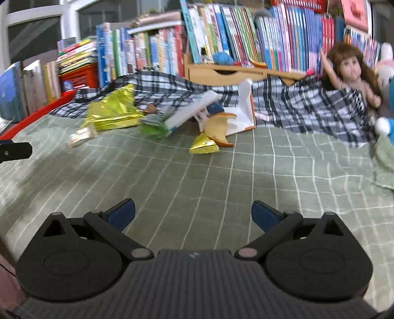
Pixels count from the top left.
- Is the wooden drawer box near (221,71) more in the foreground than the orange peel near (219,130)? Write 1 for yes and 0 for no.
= 0
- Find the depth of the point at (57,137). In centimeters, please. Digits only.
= 32.6
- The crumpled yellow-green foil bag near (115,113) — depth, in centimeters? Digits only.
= 37.0
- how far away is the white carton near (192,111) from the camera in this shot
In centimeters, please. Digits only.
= 28.8
